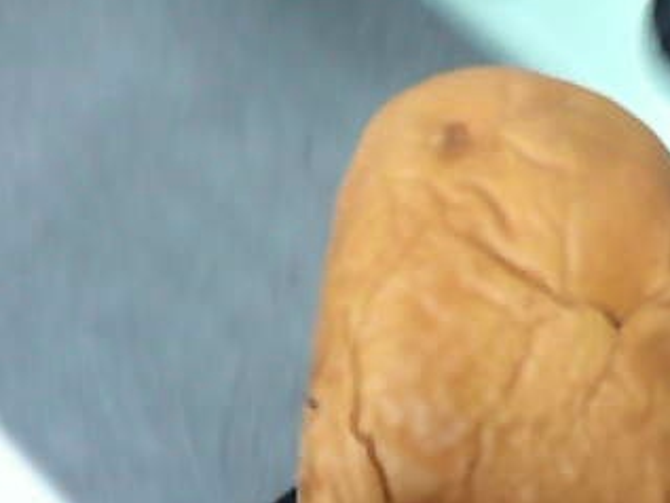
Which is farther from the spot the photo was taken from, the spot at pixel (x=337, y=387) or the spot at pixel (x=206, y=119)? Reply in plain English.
Depth comparison of the spot at pixel (x=337, y=387) and the spot at pixel (x=206, y=119): the farther is the spot at pixel (x=206, y=119).
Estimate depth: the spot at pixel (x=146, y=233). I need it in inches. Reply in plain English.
Looking through the camera, the spot at pixel (x=146, y=233) is about 14.4 inches away.
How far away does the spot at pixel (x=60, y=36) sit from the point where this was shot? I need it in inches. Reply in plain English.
Measured from the camera, the spot at pixel (x=60, y=36) is 15.6 inches away.
